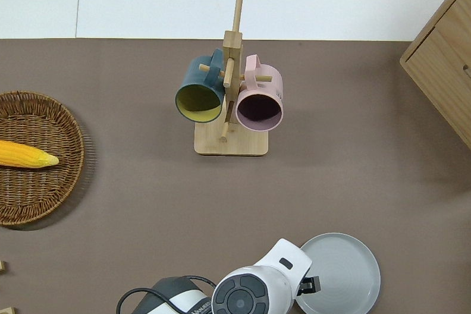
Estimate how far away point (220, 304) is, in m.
0.49
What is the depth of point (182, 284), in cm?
57.2
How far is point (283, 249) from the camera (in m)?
0.64
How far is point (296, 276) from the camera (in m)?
0.62
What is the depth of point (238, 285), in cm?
49.6
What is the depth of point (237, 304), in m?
0.49
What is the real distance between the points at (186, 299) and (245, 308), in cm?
10.5
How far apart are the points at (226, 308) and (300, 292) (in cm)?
29.3
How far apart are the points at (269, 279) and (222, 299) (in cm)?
6.4
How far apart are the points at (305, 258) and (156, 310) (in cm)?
23.5
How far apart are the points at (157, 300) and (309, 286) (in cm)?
28.1
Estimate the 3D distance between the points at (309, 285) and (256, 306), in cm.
24.8
